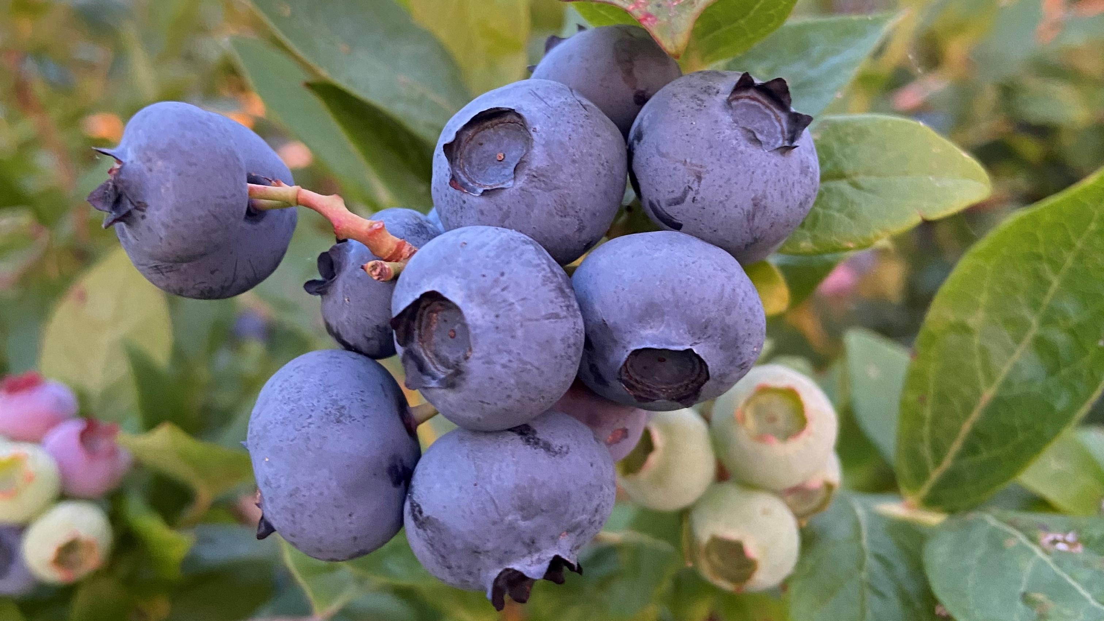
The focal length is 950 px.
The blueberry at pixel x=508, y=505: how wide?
about 1.4 centimeters
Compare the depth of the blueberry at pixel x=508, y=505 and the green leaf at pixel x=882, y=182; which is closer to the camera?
the blueberry
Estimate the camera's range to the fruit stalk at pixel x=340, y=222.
about 6.5 centimeters
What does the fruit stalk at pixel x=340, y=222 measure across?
about 0.2 centimeters
